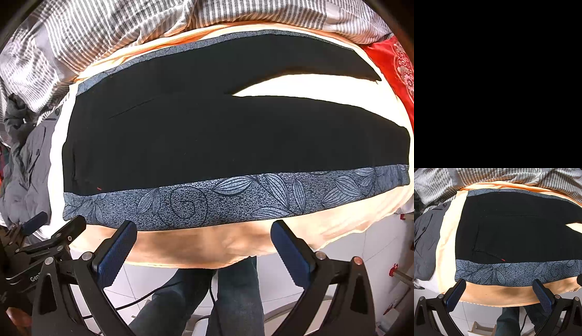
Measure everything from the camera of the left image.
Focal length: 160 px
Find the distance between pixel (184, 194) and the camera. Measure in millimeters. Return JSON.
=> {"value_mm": 203}
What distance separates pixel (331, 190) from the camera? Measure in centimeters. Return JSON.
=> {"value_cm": 16.7}
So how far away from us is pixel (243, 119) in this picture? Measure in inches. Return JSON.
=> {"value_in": 7.8}
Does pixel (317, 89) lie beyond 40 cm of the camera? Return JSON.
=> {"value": false}
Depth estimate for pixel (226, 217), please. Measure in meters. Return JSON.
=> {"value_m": 0.195}
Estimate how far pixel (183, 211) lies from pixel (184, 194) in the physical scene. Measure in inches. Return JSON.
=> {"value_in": 0.9}
